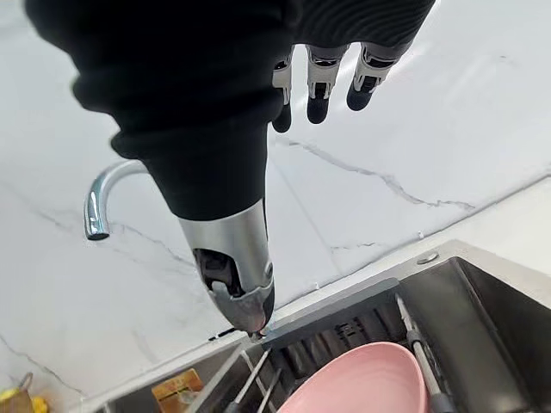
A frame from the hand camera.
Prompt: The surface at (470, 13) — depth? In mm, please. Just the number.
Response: 416

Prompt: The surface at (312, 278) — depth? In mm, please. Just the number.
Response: 523

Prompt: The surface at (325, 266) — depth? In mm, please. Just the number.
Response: 518

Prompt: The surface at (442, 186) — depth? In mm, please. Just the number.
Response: 475

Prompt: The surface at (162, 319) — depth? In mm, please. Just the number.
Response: 587

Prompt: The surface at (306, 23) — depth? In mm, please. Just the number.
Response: 82

